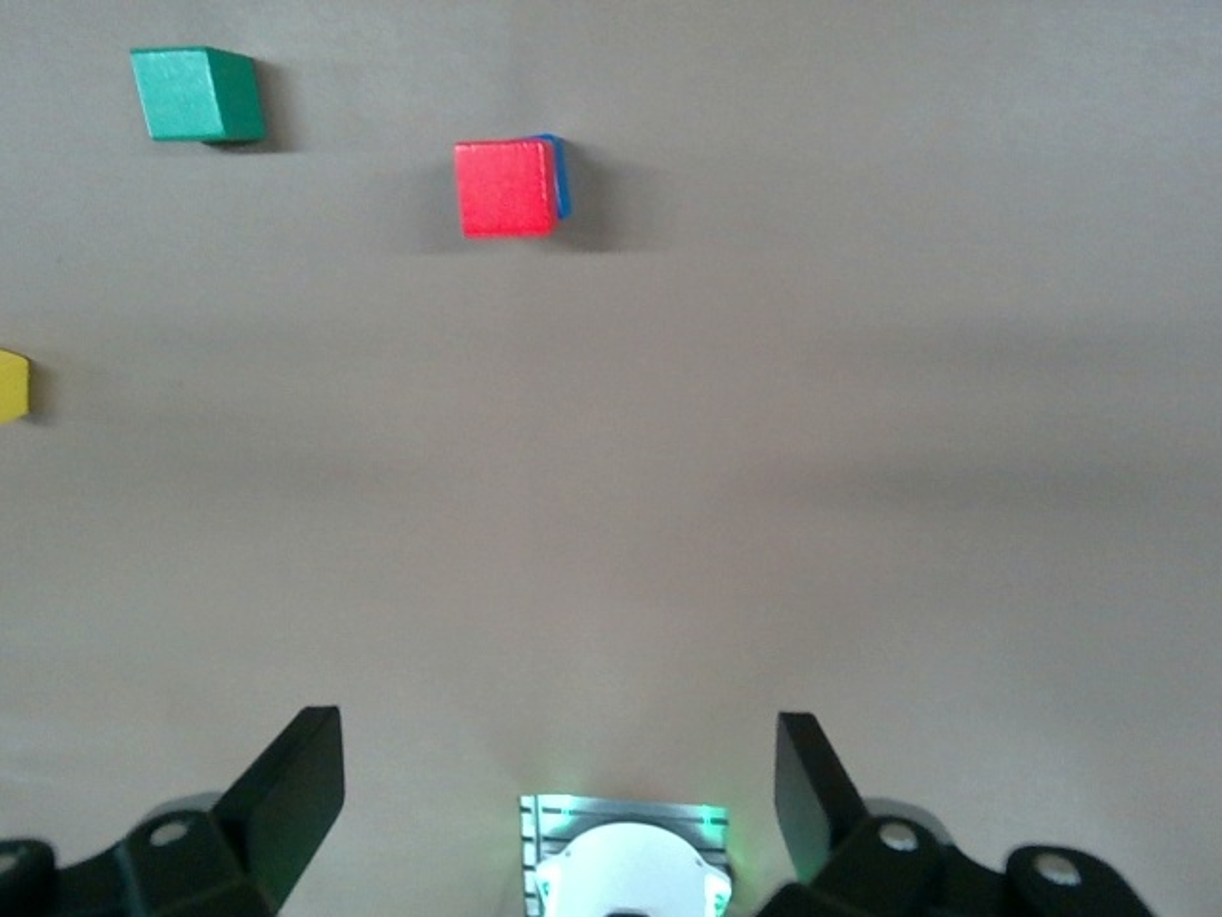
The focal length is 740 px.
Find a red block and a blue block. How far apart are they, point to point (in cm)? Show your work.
Red block: at (505, 186), depth ≈ 40.6 cm
Blue block: at (560, 182), depth ≈ 44.8 cm
Offset across the image ≈ 3.3 cm
Depth offset = 44.8 − 40.6 = 4.2 cm
Total distance = √(offset across the image² + depth offset²) = √(3.3² + 4.2²) = 5.3 cm
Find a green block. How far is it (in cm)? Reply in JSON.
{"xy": [193, 94], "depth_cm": 43.7}
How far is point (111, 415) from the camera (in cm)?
57.8
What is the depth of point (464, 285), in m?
0.519
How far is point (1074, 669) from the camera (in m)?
0.599
